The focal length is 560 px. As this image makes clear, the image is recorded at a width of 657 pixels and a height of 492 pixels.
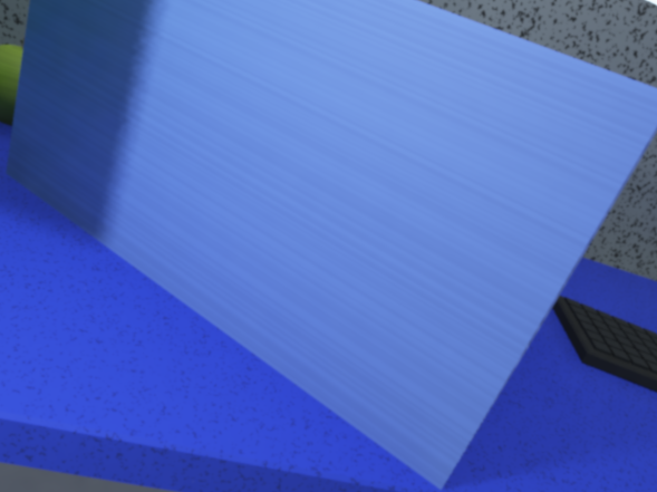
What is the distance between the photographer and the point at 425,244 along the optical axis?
0.280 m

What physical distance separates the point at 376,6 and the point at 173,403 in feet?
0.733

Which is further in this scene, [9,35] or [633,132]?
[9,35]

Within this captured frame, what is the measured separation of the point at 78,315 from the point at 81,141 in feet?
0.457

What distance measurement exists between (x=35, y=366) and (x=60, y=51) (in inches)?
9.09

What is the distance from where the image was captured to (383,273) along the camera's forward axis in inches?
11.60

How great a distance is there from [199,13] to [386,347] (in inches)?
8.64

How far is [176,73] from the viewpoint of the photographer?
343 mm

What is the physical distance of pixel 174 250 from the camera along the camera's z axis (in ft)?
1.211

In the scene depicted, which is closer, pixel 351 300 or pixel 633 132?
pixel 633 132

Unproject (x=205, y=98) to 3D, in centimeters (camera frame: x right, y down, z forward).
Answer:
(-7.3, -8.8, 33.5)

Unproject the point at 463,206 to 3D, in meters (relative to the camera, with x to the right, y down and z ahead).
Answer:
(0.065, -0.019, 0.267)

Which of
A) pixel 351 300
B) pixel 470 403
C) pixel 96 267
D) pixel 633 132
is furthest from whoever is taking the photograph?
pixel 96 267

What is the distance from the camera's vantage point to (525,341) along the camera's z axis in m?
0.263

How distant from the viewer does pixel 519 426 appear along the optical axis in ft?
1.251

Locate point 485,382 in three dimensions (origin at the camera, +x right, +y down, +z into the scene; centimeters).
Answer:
(7.8, 6.8, 27.6)

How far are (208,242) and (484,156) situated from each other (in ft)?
0.592

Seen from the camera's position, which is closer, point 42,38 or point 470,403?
point 470,403

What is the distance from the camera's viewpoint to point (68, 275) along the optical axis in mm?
355

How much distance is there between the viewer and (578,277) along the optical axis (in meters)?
0.778

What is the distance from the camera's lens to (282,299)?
331mm

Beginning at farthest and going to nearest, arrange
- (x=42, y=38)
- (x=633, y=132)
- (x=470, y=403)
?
(x=42, y=38), (x=470, y=403), (x=633, y=132)

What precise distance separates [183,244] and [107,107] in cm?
10.8
